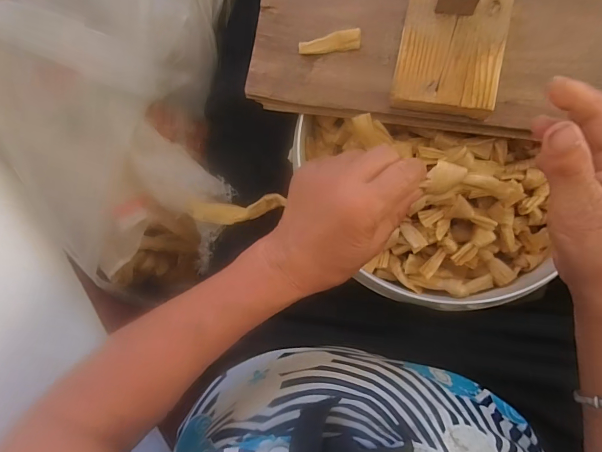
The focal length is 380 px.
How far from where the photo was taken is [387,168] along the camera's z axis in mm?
257

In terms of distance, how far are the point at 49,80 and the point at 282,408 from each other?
425mm

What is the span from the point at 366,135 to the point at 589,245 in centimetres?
20.1

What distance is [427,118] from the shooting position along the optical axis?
1.177 ft

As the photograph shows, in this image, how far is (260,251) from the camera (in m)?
0.28

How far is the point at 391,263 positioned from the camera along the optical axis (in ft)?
1.30

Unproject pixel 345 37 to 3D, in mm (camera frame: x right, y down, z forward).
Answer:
(42, -178, 362)

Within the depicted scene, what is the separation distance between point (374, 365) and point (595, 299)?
15.6 centimetres

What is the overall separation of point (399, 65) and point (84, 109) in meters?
0.34

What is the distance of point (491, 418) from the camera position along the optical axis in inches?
11.41

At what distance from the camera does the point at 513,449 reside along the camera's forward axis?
274mm

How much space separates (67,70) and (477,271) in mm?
483

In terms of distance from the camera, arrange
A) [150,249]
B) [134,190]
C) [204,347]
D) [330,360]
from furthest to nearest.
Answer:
[150,249] > [134,190] > [330,360] > [204,347]

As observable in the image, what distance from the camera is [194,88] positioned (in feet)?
1.63

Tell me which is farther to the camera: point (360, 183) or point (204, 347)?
point (204, 347)

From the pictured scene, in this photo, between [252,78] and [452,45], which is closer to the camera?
[452,45]

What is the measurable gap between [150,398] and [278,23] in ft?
1.16

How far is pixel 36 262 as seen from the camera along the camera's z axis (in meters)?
0.50

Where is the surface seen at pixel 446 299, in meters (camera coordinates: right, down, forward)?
(0.145, 0.073, 0.377)

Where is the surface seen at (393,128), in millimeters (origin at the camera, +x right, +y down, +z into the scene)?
(96, -100, 393)

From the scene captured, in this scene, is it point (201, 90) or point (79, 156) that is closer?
point (79, 156)

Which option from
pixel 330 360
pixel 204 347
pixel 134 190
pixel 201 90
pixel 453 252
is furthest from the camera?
pixel 201 90

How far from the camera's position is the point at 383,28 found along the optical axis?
0.37 metres
